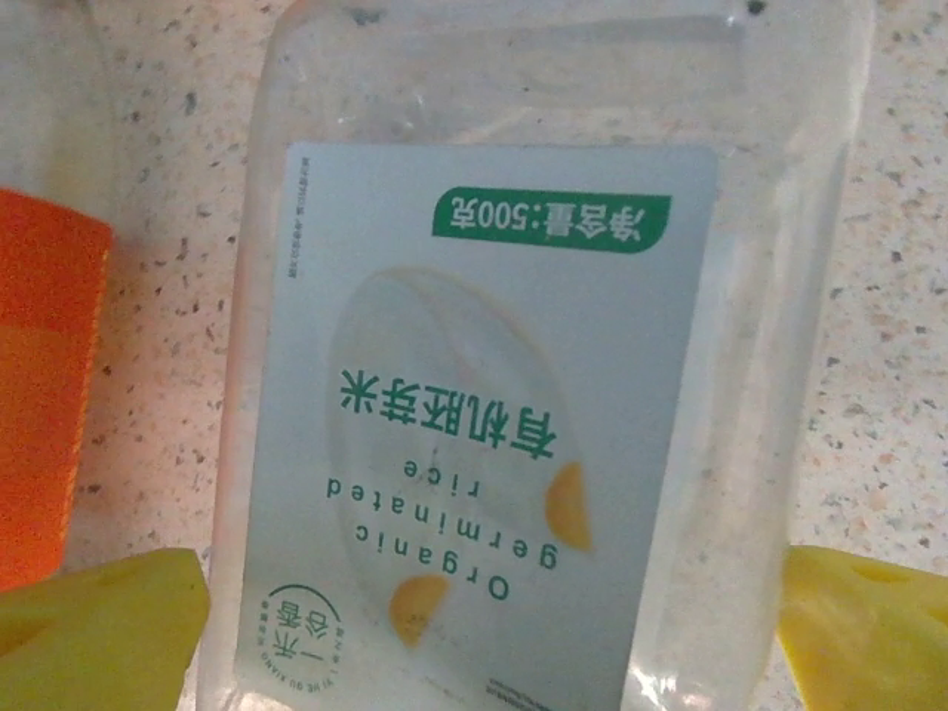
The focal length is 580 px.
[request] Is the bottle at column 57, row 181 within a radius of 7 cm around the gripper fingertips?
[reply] no
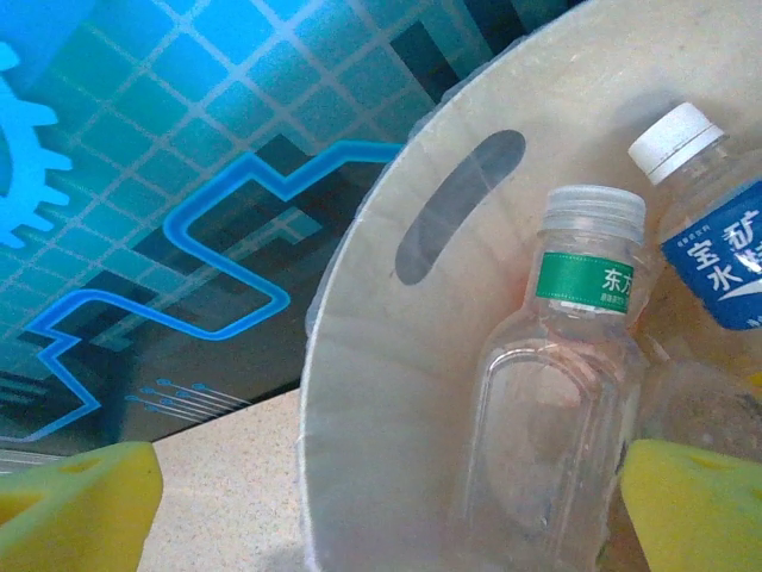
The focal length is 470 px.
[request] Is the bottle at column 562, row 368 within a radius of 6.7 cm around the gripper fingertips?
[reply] no
